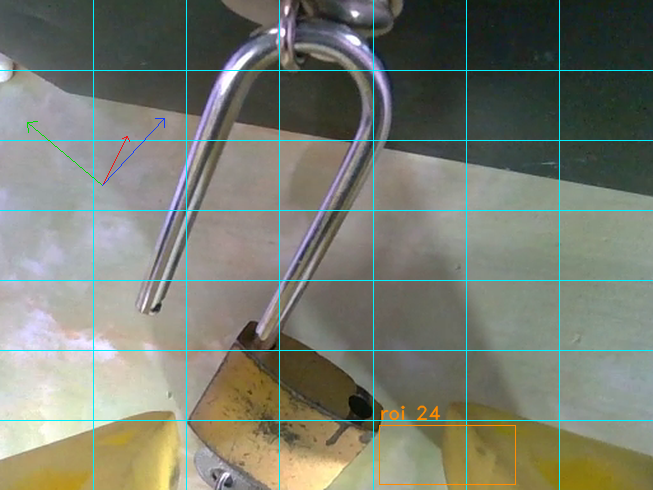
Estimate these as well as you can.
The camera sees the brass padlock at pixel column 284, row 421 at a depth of 8.4 cm.
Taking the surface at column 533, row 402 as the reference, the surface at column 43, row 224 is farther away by 5.1 cm.
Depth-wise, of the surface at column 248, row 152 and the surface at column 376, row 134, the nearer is the surface at column 376, row 134.
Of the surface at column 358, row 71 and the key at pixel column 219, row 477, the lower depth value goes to the surface at column 358, row 71.
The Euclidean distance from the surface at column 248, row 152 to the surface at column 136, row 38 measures 4.0 cm.
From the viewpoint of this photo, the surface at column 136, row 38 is 9.4 cm away.
